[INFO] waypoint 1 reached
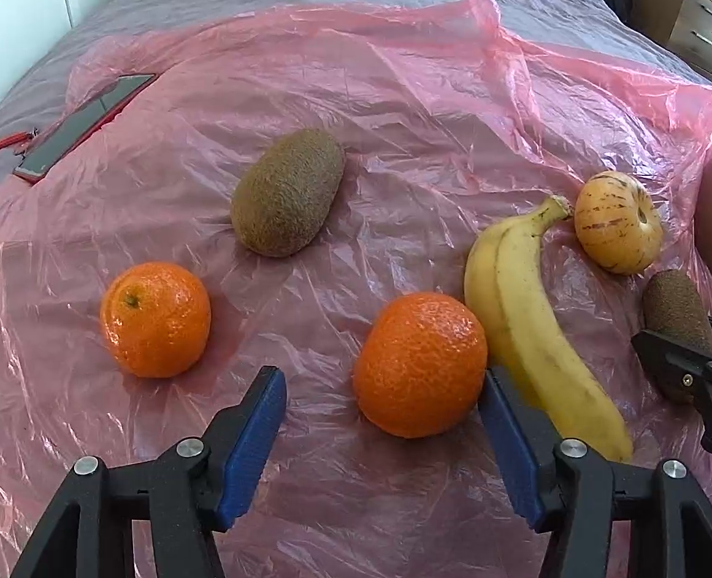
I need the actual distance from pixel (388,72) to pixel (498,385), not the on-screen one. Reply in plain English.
195 mm or so.
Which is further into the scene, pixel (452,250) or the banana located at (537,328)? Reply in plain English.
Pixel (452,250).
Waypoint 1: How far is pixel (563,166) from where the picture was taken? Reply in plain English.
Close to 177 mm.
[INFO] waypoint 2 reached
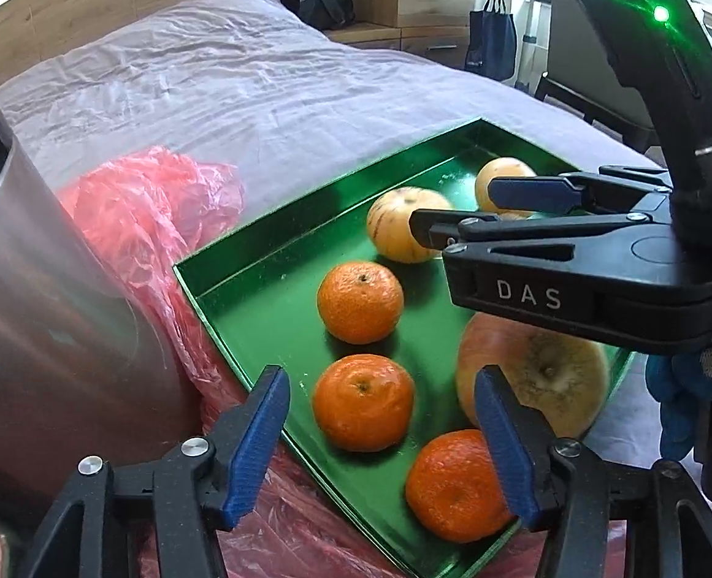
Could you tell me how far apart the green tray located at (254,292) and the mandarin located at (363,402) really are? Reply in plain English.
About 114 mm apart.
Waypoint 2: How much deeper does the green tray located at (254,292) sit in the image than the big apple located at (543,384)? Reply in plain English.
By about 100 mm.
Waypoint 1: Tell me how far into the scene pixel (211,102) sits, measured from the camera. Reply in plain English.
It's about 203 mm away.
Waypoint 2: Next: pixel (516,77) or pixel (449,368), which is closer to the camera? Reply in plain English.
pixel (449,368)
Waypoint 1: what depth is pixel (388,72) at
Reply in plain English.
About 204 mm.
